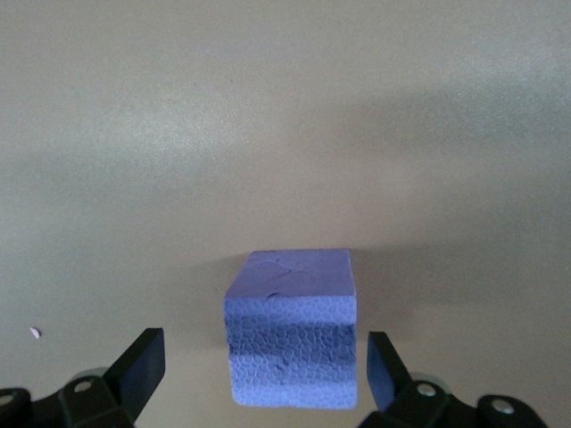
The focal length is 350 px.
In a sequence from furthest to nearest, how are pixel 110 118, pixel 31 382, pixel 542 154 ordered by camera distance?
pixel 31 382, pixel 110 118, pixel 542 154

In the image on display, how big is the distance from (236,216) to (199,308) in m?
0.068

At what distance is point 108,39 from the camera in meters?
0.189

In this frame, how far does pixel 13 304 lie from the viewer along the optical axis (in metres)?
0.238

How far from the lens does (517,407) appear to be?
9.4cm

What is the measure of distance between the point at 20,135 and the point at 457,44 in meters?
0.252

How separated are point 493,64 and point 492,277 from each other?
0.114 meters

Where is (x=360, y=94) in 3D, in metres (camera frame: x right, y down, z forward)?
(0.038, -0.065, 0.181)

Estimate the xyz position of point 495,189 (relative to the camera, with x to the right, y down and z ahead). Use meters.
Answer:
(0.111, -0.015, 0.184)

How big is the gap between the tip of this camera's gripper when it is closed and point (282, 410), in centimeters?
9.8

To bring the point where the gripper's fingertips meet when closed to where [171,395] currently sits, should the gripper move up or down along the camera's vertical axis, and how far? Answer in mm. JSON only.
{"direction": "down", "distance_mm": 63}

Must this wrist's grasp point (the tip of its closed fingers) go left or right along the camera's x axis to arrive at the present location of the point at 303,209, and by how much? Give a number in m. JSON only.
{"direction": "right", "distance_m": 0.019}

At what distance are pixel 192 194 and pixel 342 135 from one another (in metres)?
0.093

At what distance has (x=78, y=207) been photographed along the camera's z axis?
0.706 ft

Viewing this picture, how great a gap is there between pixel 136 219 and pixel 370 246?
0.468 ft

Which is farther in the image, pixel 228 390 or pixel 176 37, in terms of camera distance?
pixel 228 390

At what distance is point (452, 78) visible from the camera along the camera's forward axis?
174 mm

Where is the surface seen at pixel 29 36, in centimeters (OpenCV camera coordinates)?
(-14.6, -10.3, 19.4)

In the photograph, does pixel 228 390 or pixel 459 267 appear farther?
pixel 228 390

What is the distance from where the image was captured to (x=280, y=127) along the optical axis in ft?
0.622

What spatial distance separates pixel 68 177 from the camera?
21.1cm

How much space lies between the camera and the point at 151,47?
18.8cm

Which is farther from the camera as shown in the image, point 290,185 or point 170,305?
point 170,305

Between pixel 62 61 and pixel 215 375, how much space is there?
0.705 feet

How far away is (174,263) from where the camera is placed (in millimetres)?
216

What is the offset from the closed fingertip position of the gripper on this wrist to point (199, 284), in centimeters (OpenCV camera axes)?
(-4.6, -2.0, 5.4)

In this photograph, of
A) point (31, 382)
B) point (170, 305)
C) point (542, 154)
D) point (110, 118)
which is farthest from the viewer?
point (31, 382)
